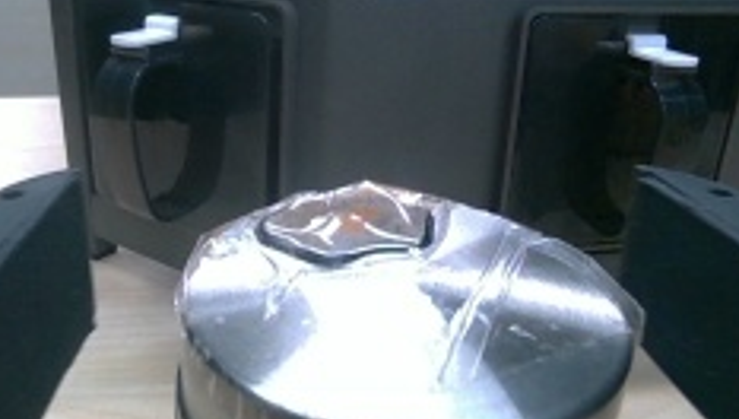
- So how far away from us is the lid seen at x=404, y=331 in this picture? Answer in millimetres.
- 86 millimetres, roughly.
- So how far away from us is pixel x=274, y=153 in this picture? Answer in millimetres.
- 180 millimetres, roughly.
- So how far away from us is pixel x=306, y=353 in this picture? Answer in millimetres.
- 83 millimetres, roughly.
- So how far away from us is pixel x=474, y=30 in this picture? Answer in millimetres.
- 176 millimetres, roughly.
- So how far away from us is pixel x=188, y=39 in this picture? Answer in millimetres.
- 178 millimetres, roughly.
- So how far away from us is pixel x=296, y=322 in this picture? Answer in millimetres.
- 88 millimetres, roughly.
